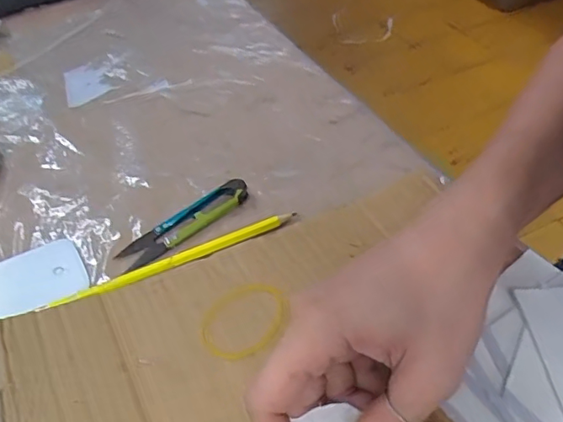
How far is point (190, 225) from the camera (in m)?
0.346
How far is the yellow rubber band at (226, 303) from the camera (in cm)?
29.8
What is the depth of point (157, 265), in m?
0.327
